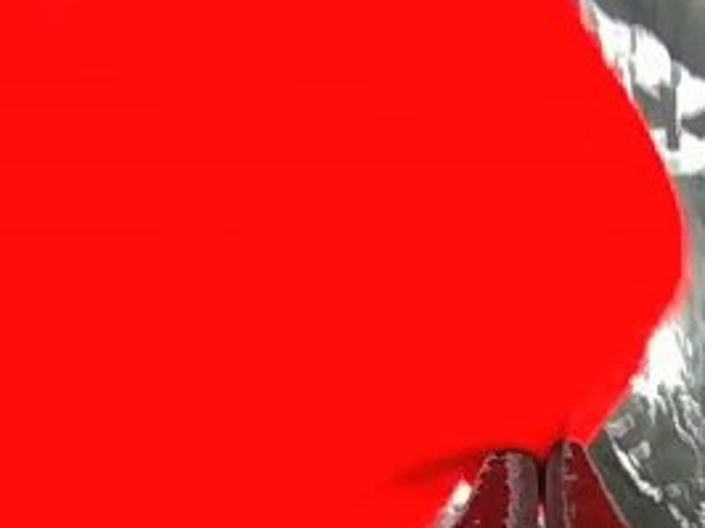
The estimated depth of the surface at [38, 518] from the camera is 20.8 centimeters.
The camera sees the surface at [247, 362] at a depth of 19.8 centimeters.
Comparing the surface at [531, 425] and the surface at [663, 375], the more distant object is the surface at [663, 375].
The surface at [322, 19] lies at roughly 19.5 centimeters from the camera.
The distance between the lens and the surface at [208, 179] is 19.9 centimeters.
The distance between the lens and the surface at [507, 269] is 18.9 centimeters.
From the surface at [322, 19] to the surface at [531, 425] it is 8.2 centimeters.
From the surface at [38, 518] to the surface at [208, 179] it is 7.2 centimeters.
